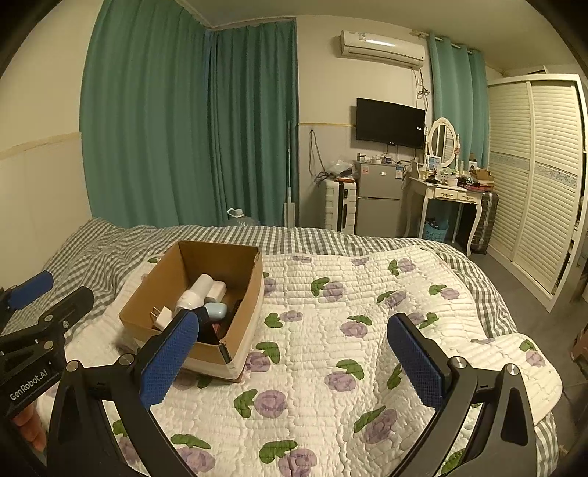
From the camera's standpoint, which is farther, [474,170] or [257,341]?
[474,170]

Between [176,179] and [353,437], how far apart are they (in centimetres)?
184.6

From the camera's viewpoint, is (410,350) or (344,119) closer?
(410,350)

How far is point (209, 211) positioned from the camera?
2.191m

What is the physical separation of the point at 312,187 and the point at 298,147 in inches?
16.91

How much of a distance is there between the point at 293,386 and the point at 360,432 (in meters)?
0.119

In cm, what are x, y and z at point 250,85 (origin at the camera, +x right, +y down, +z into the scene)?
(-44.4, -163.0, 185.0)

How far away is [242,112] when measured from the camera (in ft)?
6.482

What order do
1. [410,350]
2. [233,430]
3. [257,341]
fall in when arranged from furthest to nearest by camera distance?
[257,341], [233,430], [410,350]

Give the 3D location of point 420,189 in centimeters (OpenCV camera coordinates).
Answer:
(114.6, -51.7, 177.9)

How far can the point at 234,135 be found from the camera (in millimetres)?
2072

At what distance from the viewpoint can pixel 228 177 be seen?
88.92 inches

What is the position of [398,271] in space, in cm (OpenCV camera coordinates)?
(24.3, 5.9, 49.0)

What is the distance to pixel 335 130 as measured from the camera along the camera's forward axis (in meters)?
1.964

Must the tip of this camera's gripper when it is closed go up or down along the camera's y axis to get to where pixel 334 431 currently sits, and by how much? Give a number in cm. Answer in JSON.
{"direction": "down", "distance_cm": 19.5}

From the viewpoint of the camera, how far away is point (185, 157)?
165.7cm

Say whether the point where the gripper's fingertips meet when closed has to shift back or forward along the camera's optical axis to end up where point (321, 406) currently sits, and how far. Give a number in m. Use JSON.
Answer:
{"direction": "forward", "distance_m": 0.119}

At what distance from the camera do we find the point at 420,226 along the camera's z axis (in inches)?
72.54

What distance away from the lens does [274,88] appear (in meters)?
1.858

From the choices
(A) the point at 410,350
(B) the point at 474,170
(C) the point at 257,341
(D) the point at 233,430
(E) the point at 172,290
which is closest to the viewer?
(A) the point at 410,350

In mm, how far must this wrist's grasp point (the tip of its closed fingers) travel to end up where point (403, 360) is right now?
68

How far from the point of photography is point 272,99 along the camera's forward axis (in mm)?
1918

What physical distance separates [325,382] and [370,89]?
237.1cm

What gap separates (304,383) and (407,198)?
217.9cm

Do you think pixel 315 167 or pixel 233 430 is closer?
pixel 233 430

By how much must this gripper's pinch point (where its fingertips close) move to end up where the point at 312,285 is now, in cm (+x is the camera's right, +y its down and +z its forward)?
(3.7, 4.6, 34.2)

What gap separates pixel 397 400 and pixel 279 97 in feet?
7.787
